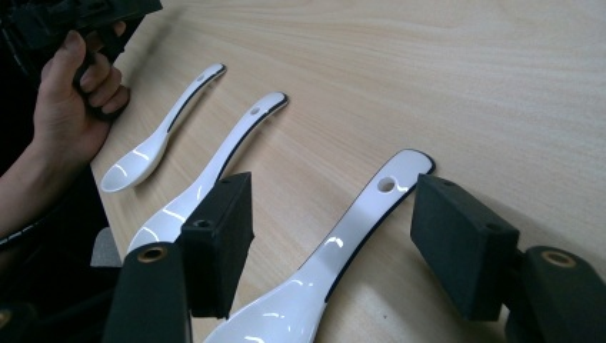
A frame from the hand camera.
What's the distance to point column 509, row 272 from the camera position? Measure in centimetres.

6.6

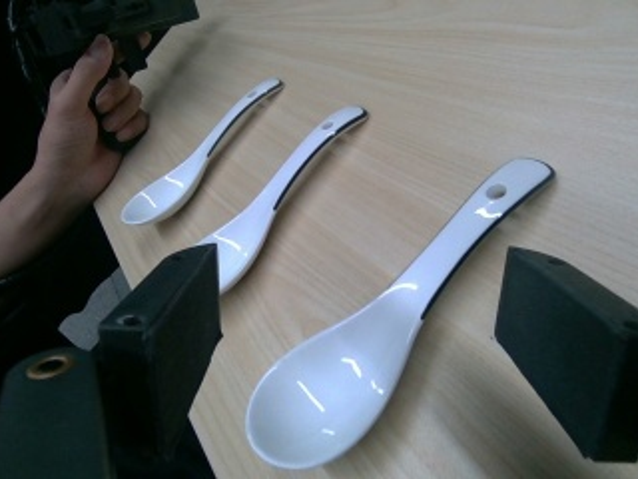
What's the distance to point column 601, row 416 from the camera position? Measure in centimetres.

6.7

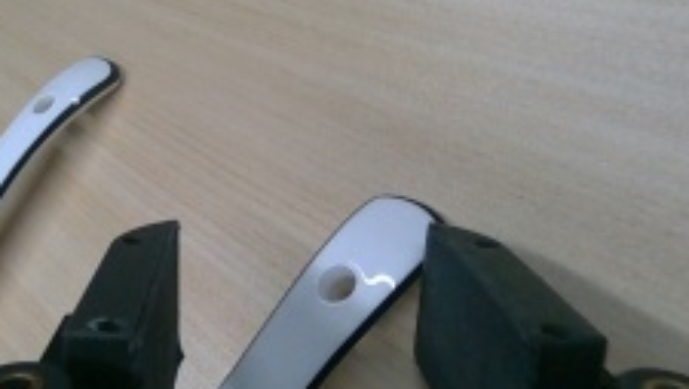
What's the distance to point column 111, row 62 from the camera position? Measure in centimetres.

16.9

